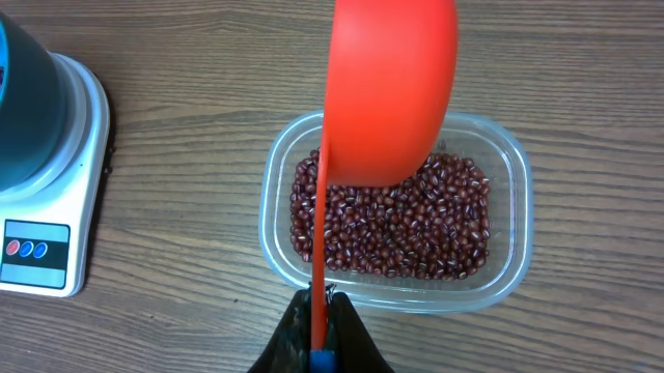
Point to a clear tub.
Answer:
(509, 271)

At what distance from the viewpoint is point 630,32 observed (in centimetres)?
26.8

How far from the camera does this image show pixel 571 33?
0.901ft

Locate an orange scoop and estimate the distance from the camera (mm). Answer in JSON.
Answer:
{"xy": [391, 88], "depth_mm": 67}

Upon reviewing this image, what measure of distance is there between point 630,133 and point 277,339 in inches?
12.31

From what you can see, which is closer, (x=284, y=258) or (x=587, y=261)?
(x=284, y=258)

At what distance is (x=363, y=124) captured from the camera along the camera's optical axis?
7.0 centimetres

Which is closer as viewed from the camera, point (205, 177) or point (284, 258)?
point (284, 258)

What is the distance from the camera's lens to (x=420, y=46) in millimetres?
66

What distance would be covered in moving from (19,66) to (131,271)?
0.574 feet

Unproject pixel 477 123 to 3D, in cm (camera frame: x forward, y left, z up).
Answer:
(20.0, -8.8, 3.6)

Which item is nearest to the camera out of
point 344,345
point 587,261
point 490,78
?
point 344,345

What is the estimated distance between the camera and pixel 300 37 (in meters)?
0.311

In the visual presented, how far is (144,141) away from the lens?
316 millimetres

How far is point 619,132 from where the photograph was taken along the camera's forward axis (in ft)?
0.839

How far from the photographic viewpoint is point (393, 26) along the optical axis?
2.55 inches

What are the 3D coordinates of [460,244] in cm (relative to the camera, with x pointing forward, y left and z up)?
(22.4, -8.7, -3.9)

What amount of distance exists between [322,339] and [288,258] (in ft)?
0.492

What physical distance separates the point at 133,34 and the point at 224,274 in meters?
0.260
